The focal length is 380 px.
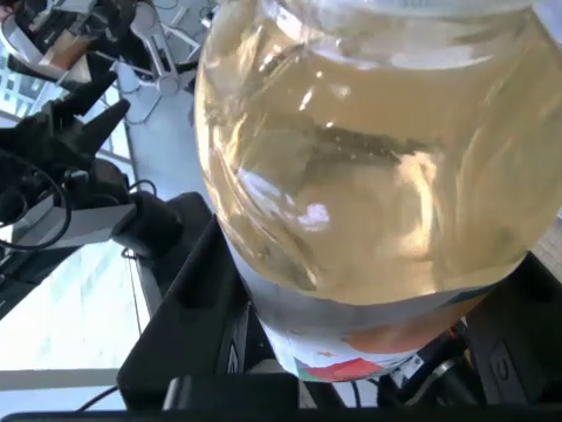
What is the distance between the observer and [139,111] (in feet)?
10.532

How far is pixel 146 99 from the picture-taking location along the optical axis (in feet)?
10.482

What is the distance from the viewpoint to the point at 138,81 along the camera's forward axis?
3.385 metres

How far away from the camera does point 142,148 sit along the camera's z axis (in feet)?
9.734

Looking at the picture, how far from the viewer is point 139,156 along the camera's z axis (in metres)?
2.951

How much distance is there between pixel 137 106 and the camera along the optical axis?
3266 millimetres

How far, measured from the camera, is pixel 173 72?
194.4cm

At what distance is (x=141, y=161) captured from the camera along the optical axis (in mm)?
2911
